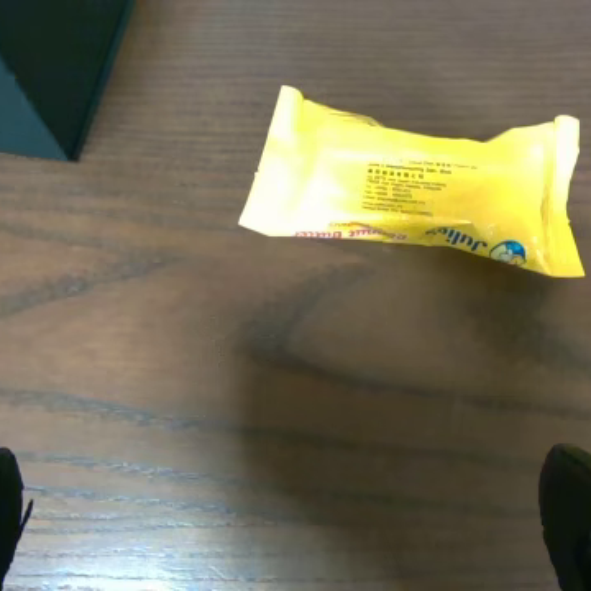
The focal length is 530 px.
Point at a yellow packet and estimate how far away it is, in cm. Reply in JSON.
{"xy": [363, 181], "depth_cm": 20.2}
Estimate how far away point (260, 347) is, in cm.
20.4
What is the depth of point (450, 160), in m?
0.197
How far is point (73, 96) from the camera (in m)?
0.223
